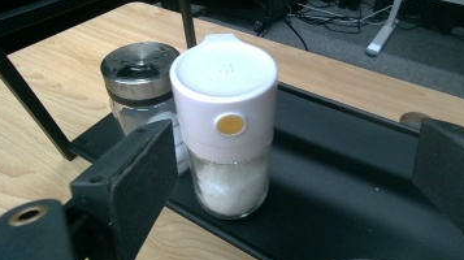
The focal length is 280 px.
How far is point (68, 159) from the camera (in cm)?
27.0
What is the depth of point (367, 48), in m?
1.678
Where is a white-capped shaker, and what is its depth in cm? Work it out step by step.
Location: (224, 126)
Endpoints: (181, 126), (273, 126)
Apparent size = 273 − 181 = 92 px
True size ≈ 5.3 cm
Distance = focal length × true size ÷ apparent size = 280 × 5.3 ÷ 92 = 16.1 cm
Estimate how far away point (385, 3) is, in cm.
198.8
